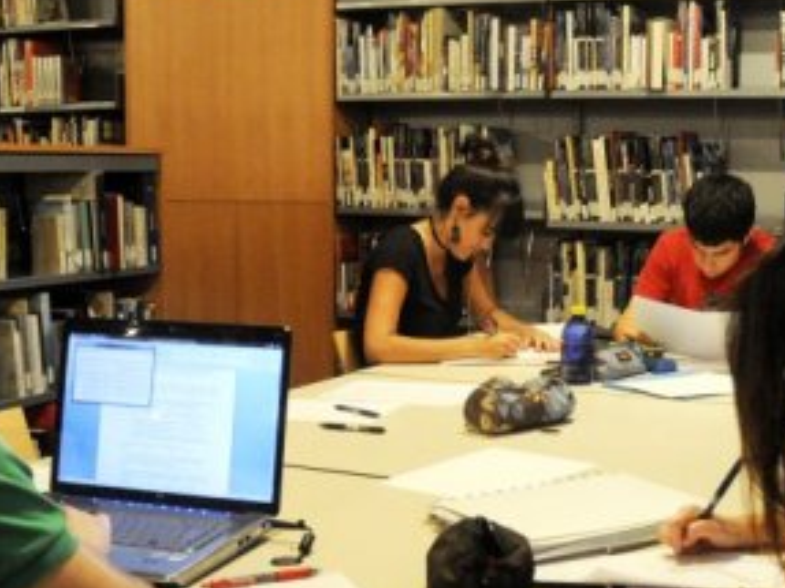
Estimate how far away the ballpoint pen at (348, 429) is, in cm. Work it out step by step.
Edges: (319, 424), (386, 430)
Actual span parallel to the image plane ≈ 13.2 cm
Apparent span = sqrt((386 - 319)^2 + (430 - 424)^2) = 67 px
Focal length ≈ 1220 px
Depth = focal length * actual span / apparent span = 1220 * 13.2 / 67 = 240.4 cm
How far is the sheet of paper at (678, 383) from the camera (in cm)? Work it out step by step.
Edges: (608, 385), (731, 381)
Actual span parallel to the image plane ≈ 28.9 cm
Apparent span = sqrt((731 - 608)^2 + (385 - 381)^2) = 123 px
Depth = focal length * actual span / apparent span = 1220 * 28.9 / 123 = 286.7 cm
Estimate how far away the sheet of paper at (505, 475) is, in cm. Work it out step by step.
Edges: (391, 486), (570, 459)
Actual span parallel to the image plane ≈ 29.6 cm
Apparent span = sqrt((570 - 391)^2 + (486 - 459)^2) = 181 px
Depth = focal length * actual span / apparent span = 1220 * 29.6 / 181 = 199.5 cm
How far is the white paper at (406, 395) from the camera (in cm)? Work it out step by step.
Edges: (319, 391), (461, 404)
Actual span parallel to the image plane ≈ 32.4 cm
Apparent span = sqrt((461 - 319)^2 + (404 - 391)^2) = 143 px
Depth = focal length * actual span / apparent span = 1220 * 32.4 / 143 = 276.4 cm
